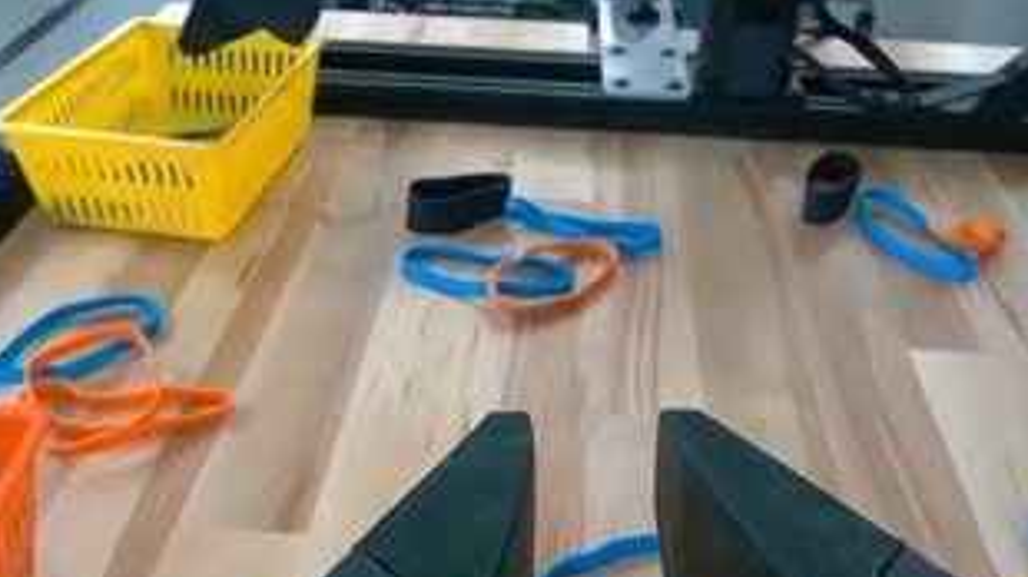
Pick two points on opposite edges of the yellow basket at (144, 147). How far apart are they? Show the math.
Physical span: about 13.7 cm
Edge pixels: (6, 107), (296, 146)
Span in the image = sqrt((296 - 6)^2 + (146 - 107)^2) = 293 px
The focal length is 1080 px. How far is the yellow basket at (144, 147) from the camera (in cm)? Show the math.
Depth = focal length * physical span / span in the image = 1080 * 13.7 / 293 = 50.5 cm
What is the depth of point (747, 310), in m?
0.467
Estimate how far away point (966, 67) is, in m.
0.664
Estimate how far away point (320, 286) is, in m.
0.475
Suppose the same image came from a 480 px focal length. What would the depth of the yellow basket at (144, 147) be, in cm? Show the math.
Depth = focal length * physical span / span in the image = 480 * 13.7 / 293 = 22.4 cm
